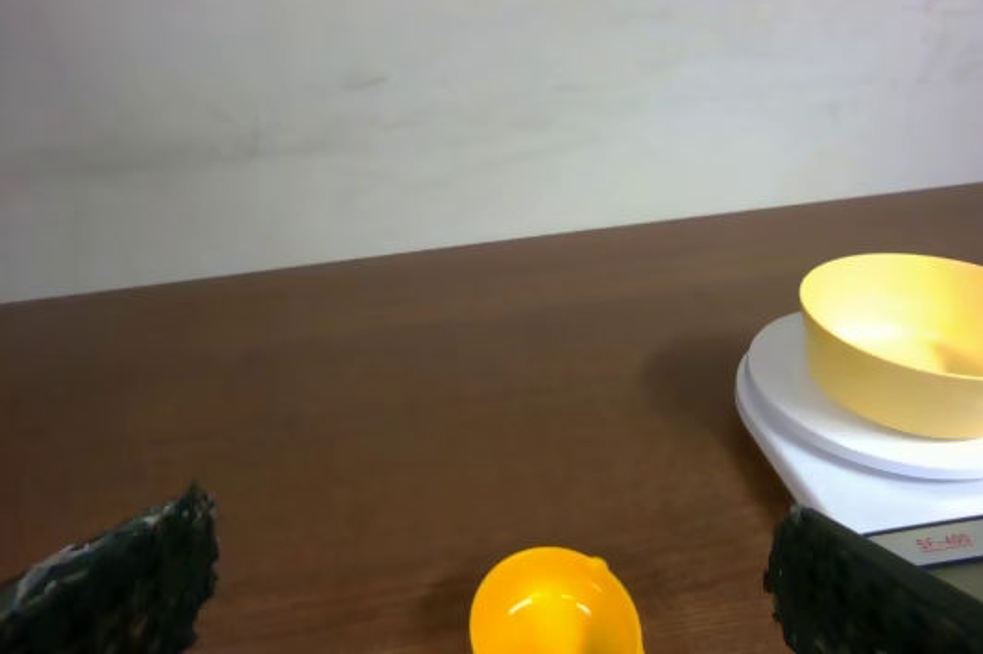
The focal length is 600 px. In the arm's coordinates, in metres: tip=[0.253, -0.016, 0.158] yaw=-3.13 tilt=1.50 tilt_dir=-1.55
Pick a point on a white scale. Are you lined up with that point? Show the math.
White scale: pixel (937, 507)
Spot straight below the gripper: below the image
Gap right in the image ≈ 0.179 m
Gap up in the image ≈ 0.123 m
Image right, in the arm's axes = (cos(yaw), sin(yaw)) = (cos(-3.13), sin(-3.13)) = (-1.000, -0.012)
Image up, in the arm's axes = (-sin(yaw), cos(yaw)) = (0.012, -1.000)
Move = gap right * image right + gap up * image up = 0.179 * (-1.000, -0.012) + 0.123 * (0.012, -1.000) = (-0.178, -0.125) m
Goal = tip + move = (0.253, -0.016) + (-0.178, -0.125) = (0.075, -0.141) m
Length of the move = sqrt((-0.178)^2 + (-0.125)^2) = 0.218 m
Lined up (within 0.02 m)? 0.218 >= 0.02, so no
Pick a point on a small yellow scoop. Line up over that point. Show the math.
Small yellow scoop: pixel (555, 608)
Spot straight below the gripper: below the image
Gap right in the image ≈ 0.007 m
Gap up in the image ≈ 0.086 m
Image right, in the arm's axes = (cos(yaw), sin(yaw)) = (cos(-3.13), sin(-3.13)) = (-1.000, -0.012)
Image up, in the arm's axes = (-sin(yaw), cos(yaw)) = (0.012, -1.000)
Move = gap right * image right + gap up * image up = 0.007 * (-1.000, -0.012) + 0.086 * (0.012, -1.000) = (-0.006, -0.086) m
Goal = tip + move = (0.253, -0.016) + (-0.006, -0.086) = (0.247, -0.102) m
Length of the move = sqrt((-0.006)^2 + (-0.086)^2) = 0.086 m
Lined up before moving (within 0.02 m)? 0.086 >= 0.02, so no
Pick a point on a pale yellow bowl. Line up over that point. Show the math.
Pale yellow bowl: pixel (943, 340)
Spot straight below the gripper: below the image
Gap right in the image ≈ 0.235 m
Gap up in the image ≈ 0.217 m
Image right, in the arm's axes = (cos(yaw), sin(yaw)) = (cos(-3.13), sin(-3.13)) = (-1.000, -0.012)
Image up, in the arm's axes = (-sin(yaw), cos(yaw)) = (0.012, -1.000)
Move = gap right * image right + gap up * image up = 0.235 * (-1.000, -0.012) + 0.217 * (0.012, -1.000) = (-0.232, -0.220) m
Goal = tip + move = (0.253, -0.016) + (-0.232, -0.220) = (0.021, -0.236) m
Length of the move = sqrt((-0.232)^2 + (-0.220)^2) = 0.320 m
Lined up before moving (within 0.02 m)? 0.320 >= 0.02, so no
